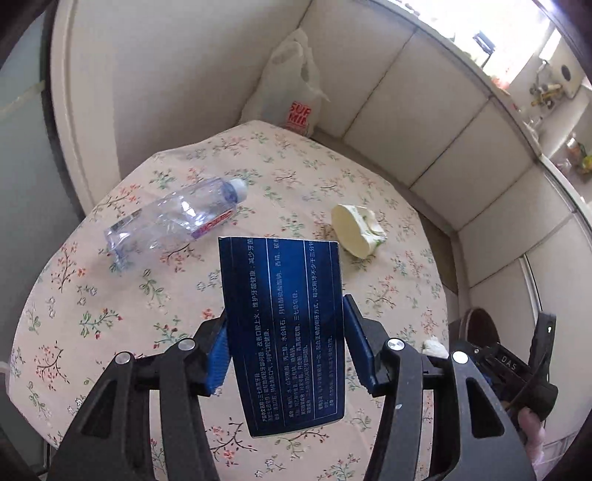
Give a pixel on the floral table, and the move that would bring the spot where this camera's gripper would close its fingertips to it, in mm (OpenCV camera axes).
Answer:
(111, 318), offset (-183, 40, 39)

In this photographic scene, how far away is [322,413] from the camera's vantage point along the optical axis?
3.82 inches

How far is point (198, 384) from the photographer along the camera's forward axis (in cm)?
6.1

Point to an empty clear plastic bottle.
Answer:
(173, 217)

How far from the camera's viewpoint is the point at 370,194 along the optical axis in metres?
0.459

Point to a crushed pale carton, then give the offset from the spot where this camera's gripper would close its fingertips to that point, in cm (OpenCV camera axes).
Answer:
(356,231), offset (9.3, -5.3, 18.5)

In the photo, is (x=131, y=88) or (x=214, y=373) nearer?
(x=214, y=373)

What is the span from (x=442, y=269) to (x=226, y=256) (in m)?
1.110

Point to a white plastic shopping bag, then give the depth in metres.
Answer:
(292, 93), 0.664 metres

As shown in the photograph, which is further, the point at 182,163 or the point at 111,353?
the point at 182,163

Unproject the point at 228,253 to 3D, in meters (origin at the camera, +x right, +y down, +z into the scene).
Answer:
(-0.026, 0.003, 0.092)

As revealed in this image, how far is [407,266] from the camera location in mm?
382

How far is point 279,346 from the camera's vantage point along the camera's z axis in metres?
0.094

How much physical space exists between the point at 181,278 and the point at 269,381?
0.577 feet

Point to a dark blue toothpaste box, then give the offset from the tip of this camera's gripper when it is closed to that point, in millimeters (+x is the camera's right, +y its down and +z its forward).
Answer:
(284, 325), offset (-3, 1, -35)

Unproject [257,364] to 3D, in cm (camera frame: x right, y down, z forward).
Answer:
(-1.5, 5.3, 9.0)

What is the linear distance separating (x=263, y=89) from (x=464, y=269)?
1189 millimetres

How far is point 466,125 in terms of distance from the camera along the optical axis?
2.111 feet

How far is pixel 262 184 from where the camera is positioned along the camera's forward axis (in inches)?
13.74

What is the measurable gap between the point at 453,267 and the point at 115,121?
139.7cm

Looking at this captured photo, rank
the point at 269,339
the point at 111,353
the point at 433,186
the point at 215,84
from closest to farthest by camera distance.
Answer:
the point at 269,339
the point at 111,353
the point at 215,84
the point at 433,186

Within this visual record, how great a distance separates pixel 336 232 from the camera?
34.6cm
